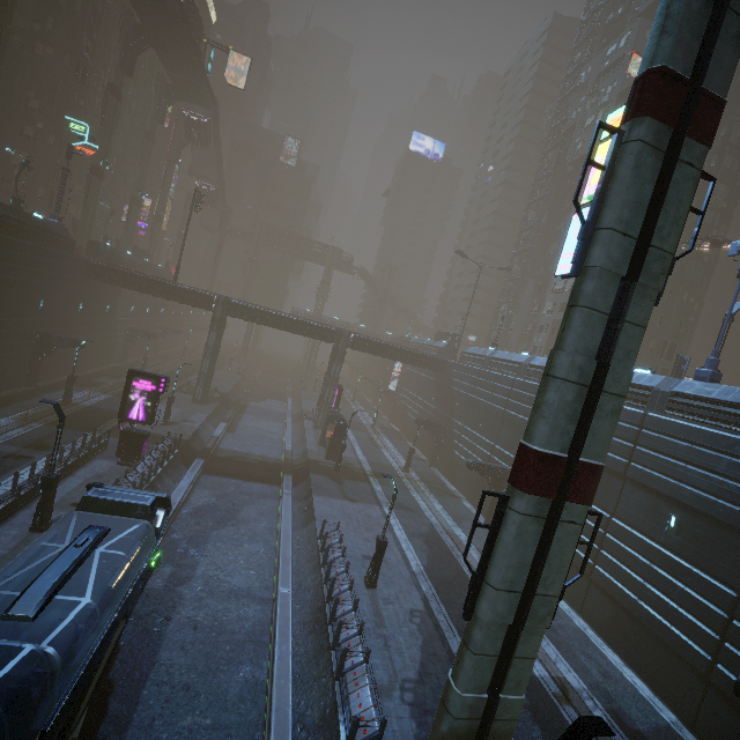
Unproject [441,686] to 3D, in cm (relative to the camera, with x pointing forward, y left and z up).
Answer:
(1379, -265, -1179)

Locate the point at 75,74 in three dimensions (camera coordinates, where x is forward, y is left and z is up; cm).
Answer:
(4231, 3365, 3378)

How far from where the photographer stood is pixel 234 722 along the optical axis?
11727mm

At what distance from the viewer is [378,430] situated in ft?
168

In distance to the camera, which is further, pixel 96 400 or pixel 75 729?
pixel 96 400

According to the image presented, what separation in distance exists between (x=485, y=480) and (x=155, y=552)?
26005 millimetres

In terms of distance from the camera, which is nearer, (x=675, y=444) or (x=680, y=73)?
(x=680, y=73)

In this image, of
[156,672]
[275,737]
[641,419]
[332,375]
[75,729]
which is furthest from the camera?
[332,375]

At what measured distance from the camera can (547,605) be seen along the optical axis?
376 inches

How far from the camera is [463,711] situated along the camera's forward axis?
31.0 ft

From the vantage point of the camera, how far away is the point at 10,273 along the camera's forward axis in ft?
88.9

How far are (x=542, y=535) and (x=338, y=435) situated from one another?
83.1 ft

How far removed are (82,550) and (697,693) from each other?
23.1 meters

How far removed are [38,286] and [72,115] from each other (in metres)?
27.4

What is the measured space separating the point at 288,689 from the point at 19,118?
6029cm

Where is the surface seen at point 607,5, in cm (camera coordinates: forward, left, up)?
(5250, -3371, 5176)

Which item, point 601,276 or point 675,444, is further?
point 675,444

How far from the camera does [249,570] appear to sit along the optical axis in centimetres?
1866

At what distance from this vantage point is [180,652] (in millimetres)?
13484

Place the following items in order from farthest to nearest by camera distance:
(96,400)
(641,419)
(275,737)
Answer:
1. (96,400)
2. (641,419)
3. (275,737)

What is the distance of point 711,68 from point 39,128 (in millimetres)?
59462

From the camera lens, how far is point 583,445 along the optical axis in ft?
29.3

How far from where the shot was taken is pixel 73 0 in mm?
40719
